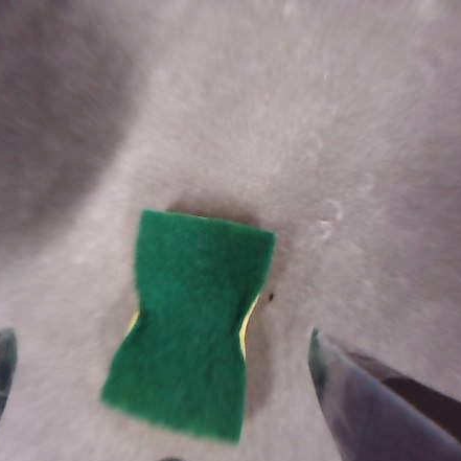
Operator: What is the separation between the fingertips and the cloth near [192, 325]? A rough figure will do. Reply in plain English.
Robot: Measured at the fingertips, my distance to the cloth near [192, 325] is 9 cm.
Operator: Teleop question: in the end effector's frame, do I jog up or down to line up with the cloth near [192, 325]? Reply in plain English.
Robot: In the gripper's frame, the vertical direction toward the cloth near [192, 325] is down.
